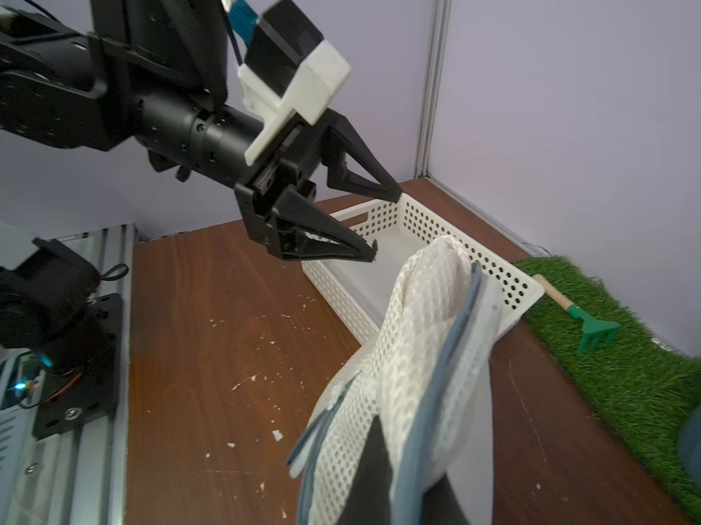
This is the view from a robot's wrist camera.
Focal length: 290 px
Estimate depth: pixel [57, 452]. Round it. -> Depth: 0.37 metres.
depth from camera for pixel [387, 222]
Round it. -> About 0.63 metres from the camera.
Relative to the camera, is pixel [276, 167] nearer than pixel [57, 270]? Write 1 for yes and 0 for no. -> 1
